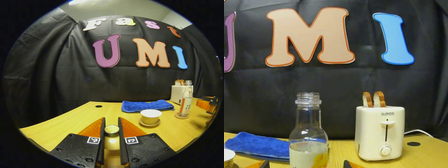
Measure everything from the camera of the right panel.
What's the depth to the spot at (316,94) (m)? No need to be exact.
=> That's 0.23 metres.
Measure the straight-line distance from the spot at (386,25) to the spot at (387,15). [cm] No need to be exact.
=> It's about 8 centimetres.
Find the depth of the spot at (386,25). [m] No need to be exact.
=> It's 0.65 metres away.
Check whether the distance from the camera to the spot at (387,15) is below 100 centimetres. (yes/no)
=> yes
